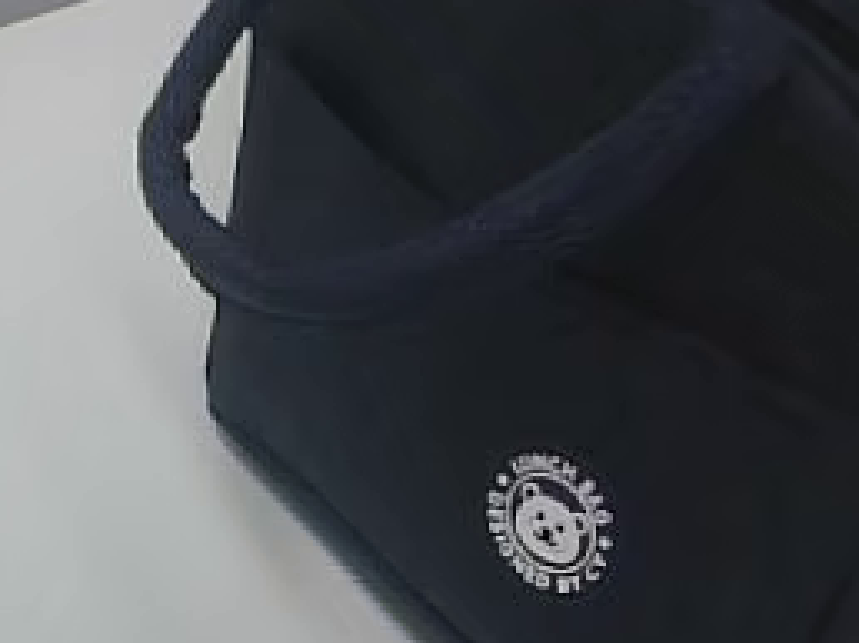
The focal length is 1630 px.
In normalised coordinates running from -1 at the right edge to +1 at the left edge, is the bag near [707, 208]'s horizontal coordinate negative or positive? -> negative
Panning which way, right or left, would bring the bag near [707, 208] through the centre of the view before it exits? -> right
